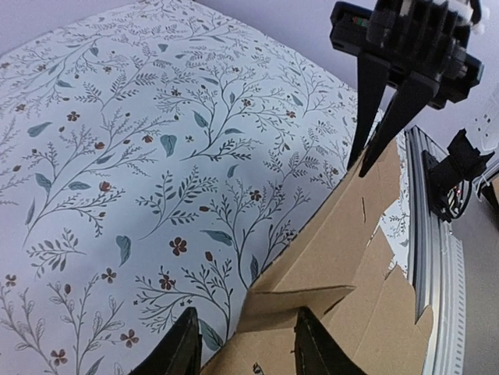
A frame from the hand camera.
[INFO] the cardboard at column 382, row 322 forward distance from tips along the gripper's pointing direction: 10 centimetres
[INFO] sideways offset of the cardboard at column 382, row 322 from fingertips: 15 centimetres right
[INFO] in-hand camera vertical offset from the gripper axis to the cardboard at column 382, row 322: 16 centimetres down
